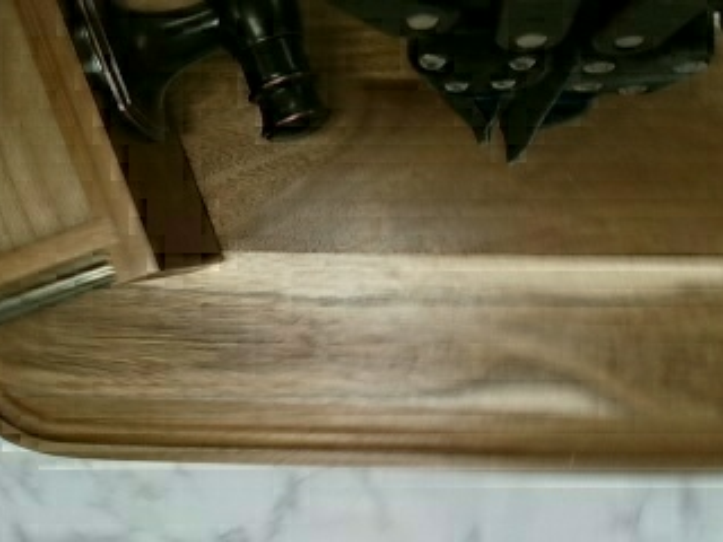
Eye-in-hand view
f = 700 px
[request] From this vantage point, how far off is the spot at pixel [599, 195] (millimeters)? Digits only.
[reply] 296
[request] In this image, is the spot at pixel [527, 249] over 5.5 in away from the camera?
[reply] yes
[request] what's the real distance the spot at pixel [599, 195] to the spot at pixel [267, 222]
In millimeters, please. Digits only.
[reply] 142
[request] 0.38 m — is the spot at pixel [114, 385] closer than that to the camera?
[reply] yes
